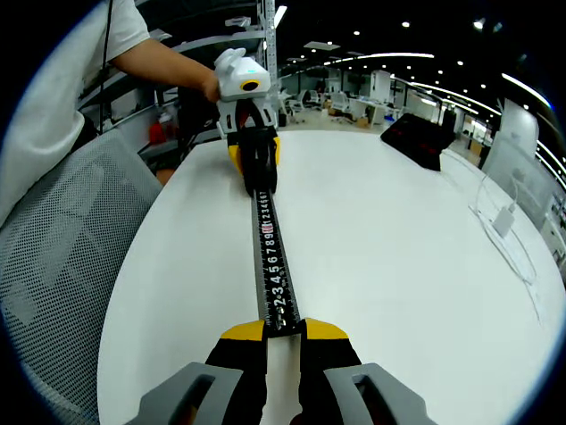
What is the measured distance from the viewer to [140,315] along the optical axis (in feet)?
0.374

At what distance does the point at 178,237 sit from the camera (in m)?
0.194

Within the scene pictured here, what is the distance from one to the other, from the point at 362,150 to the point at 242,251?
0.379 m

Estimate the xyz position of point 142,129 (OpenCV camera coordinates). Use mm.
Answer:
(-898, -558, 880)

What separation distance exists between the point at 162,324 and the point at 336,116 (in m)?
4.890

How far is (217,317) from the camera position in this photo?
123 mm

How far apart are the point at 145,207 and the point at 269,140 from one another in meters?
0.239

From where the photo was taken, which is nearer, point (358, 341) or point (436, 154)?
point (358, 341)

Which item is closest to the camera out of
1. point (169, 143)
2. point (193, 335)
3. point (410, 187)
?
point (193, 335)

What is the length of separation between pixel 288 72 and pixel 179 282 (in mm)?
5857

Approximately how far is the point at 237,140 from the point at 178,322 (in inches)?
9.89

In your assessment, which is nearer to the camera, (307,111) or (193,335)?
(193,335)

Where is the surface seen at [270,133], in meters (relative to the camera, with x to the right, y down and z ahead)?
(-0.017, -0.107, 0.240)

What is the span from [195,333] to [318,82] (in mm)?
6010

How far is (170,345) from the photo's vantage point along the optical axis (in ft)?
0.324

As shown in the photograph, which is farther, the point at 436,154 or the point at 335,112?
the point at 335,112

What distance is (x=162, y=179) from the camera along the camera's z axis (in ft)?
2.911

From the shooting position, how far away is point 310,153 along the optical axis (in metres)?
0.380

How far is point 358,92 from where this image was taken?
14.946 feet

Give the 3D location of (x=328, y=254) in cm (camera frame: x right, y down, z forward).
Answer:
(4.2, 3.9, 17.0)

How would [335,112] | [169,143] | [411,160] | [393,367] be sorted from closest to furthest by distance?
[393,367]
[411,160]
[169,143]
[335,112]

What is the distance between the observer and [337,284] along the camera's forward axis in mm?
145

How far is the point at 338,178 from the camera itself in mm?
291
